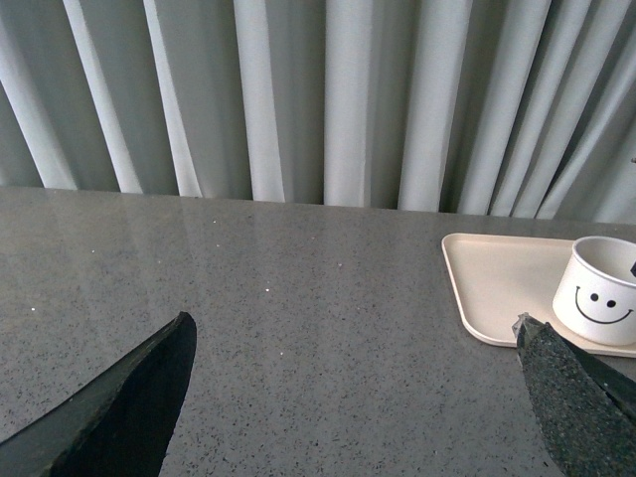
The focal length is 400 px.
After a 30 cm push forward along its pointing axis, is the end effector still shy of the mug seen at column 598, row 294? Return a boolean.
False

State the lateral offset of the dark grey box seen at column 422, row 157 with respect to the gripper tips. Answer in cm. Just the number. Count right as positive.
No dark grey box in this image

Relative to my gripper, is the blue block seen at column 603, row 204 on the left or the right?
Not in the image

